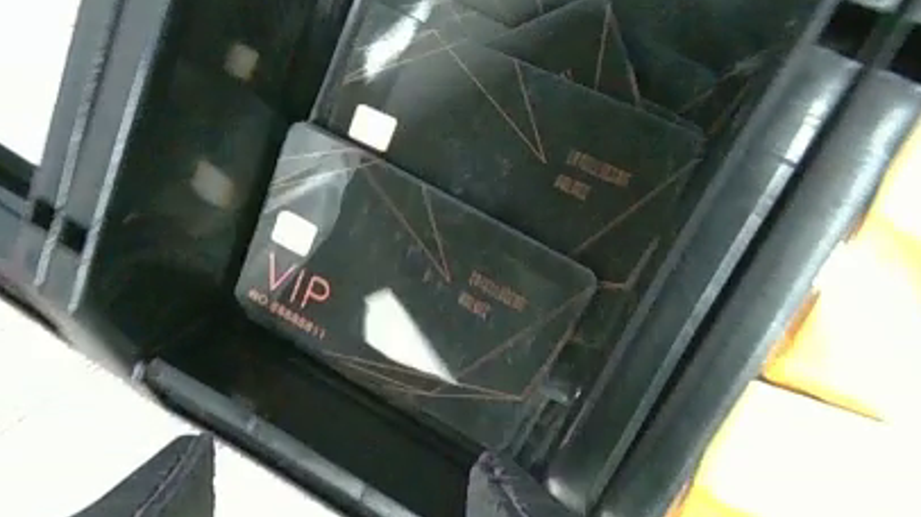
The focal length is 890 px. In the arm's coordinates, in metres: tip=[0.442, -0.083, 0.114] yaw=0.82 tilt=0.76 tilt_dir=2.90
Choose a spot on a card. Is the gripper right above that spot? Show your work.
Card: pixel (443, 311)
Spot straight below the gripper: (480, 363)
Gap right in the picture ≈ -0.010 m
Gap up in the picture ≈ 0.012 m
Picture right, in the arm's axes = (cos(yaw), sin(yaw)) = (cos(0.82), sin(0.82)) = (0.682, 0.731)
Picture up, in the arm's axes = (-sin(yaw), cos(yaw)) = (-0.731, 0.682)
Move = gap right * picture right + gap up * picture up = -0.010 * (0.682, 0.731) + 0.012 * (-0.731, 0.682) = (-0.016, 0.001) m
Goal = tip + move = (0.442, -0.083) + (-0.016, 0.001) = (0.426, -0.082) m
Length of the move = sqrt((-0.016)^2 + 0.001^2) = 0.016 m
Lined up (within 0.02 m)? 0.016 < 0.02, so yes
